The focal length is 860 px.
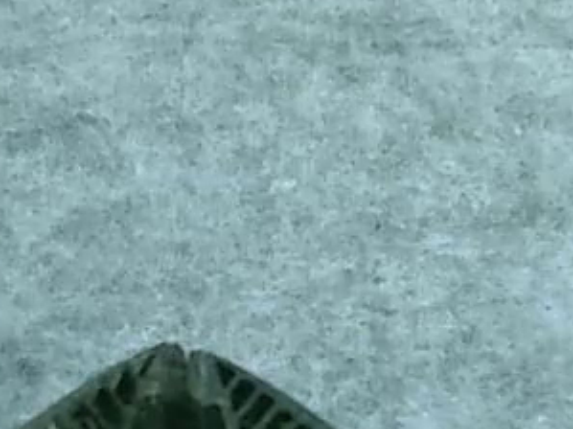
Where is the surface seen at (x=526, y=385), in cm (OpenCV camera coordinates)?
(4.5, 3.2, 16.6)

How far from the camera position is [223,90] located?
0.601ft

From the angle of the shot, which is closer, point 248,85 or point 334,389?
point 334,389

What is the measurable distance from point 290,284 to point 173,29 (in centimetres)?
6.3

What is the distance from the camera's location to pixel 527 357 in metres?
0.168

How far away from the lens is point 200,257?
0.169 m

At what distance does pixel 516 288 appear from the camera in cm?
17.3

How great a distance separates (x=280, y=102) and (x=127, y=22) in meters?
0.038

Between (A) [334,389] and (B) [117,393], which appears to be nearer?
(B) [117,393]

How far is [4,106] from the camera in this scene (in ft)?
0.580

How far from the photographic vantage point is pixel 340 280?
17.0cm

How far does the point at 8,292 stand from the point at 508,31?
121mm

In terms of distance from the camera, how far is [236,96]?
183mm

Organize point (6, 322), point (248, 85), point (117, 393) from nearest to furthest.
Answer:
point (117, 393) → point (6, 322) → point (248, 85)

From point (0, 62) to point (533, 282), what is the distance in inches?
4.67

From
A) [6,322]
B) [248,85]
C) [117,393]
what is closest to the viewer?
[117,393]

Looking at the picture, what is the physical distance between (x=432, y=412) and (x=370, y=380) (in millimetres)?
13

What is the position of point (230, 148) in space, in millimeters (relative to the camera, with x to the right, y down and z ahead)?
(-12, -14, 178)

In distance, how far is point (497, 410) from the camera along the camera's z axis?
164 mm

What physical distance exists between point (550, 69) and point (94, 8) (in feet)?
0.331

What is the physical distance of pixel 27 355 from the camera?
159 millimetres

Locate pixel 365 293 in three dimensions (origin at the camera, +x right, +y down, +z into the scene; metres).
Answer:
(0.015, 0.016, 0.170)
